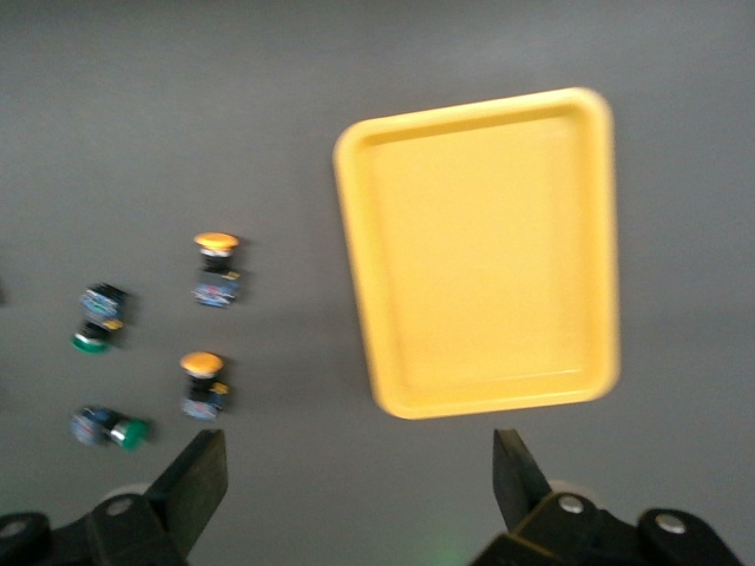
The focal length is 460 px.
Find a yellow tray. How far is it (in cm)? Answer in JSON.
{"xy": [478, 205], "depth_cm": 48.7}
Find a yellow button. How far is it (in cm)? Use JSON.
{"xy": [214, 241], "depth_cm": 49.7}
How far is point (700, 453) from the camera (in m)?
0.55
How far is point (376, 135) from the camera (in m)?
0.46
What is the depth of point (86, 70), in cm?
48.0
